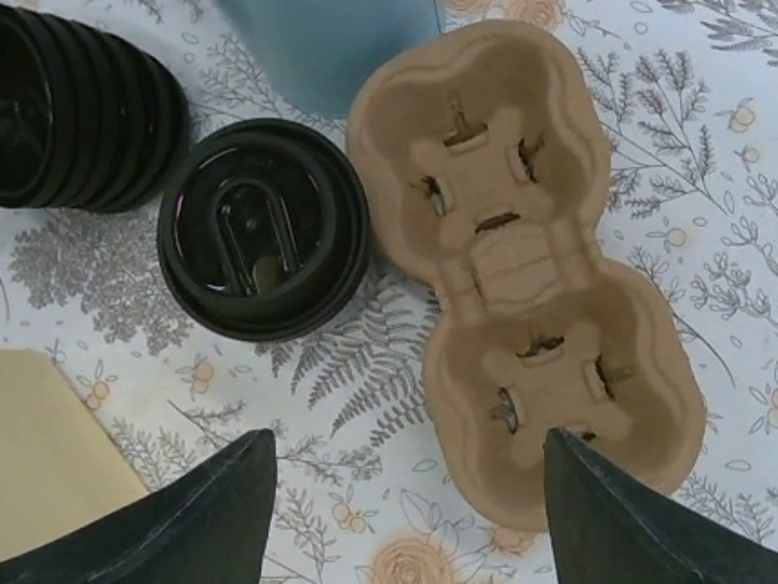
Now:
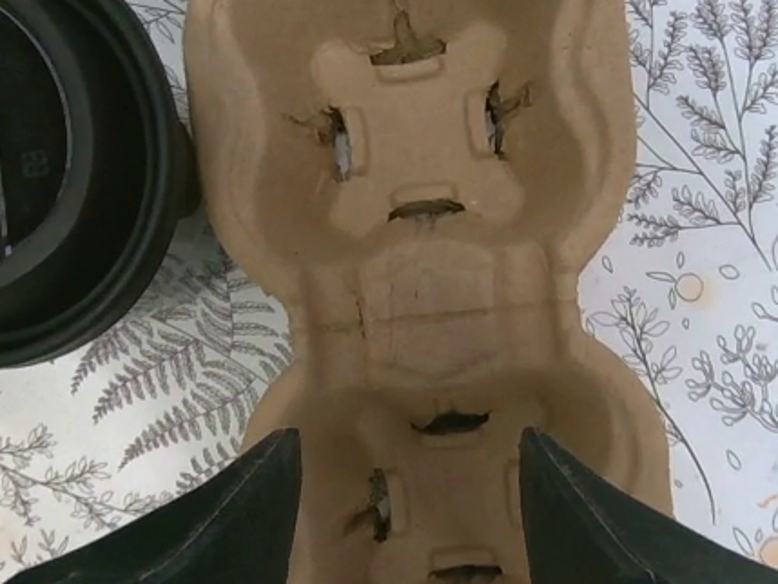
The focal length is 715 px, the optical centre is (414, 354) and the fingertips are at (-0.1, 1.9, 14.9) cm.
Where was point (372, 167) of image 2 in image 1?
[458, 205]
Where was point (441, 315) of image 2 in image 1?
[521, 266]
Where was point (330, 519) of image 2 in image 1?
[481, 408]
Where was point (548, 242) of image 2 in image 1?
[573, 215]
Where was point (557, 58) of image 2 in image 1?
[553, 114]
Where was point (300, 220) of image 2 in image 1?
[426, 240]
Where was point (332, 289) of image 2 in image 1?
[455, 272]
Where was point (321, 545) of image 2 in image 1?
[479, 421]
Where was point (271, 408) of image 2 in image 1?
[434, 344]
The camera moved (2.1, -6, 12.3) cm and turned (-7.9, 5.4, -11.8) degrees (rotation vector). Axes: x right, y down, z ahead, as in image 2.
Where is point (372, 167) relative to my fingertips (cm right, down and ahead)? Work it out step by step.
Match in image 1: (458, 205)
Lens distortion: small
With the camera's turn undone = (458, 205) rotated by (7.9, -5.4, 11.8) degrees = (432, 106)
Disparity in y = 106 - 167 = -61 px
Pixels from centre = 106 - 354 = -248 px
Depth = (focal length * move down - pixels from centre * move ahead) / disparity = (715 * (-6) - (-248) * 12.3) / (-61) = (-4290 - (-3050.4)) / (-61) = -1239.6 / (-61) = 20.3 cm
Right of the camera = (x - centre x) * depth / focal length = (372 - 414) * 20.3 / 715 = -1.2 cm
Down from the camera = (y - centre y) * depth / focal length = (167 - 354) * 20.3 / 715 = -5.3 cm
From the fingertips = (right, down, depth) - fingertips = (-1.2, -5.3, 20.3) - (-0.1, 1.9, 14.9) = (-1.1, -7.2, 5.4) cm
If I closed now, would that point be between the fingertips? no
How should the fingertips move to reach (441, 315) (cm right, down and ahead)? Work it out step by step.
Match in image 1: (521, 266)
Lens distortion: small
With the camera's turn undone = (521, 266) rotated by (7.9, -5.4, 11.8) degrees = (481, 183)
Disparity in y = 183 - 315 = -132 px
Pixels from centre = 183 - 354 = -171 px
Depth = (focal length * move down - pixels from centre * move ahead) / disparity = (715 * (-6) - (-171) * 12.3) / (-132) = (-4290 - (-2103.3)) / (-132) = -2186.7 / (-132) = 16.6 cm
Right of the camera = (x - centre x) * depth / focal length = (441 - 414) * 16.6 / 715 = 0.6 cm
Down from the camera = (y - centre y) * depth / focal length = (315 - 354) * 16.6 / 715 = -0.9 cm
From the fingertips = (right, down, depth) - fingertips = (0.6, -0.9, 16.6) - (-0.1, 1.9, 14.9) = (0.7, -2.8, 1.7) cm
If I closed now, would that point be between the fingertips? no
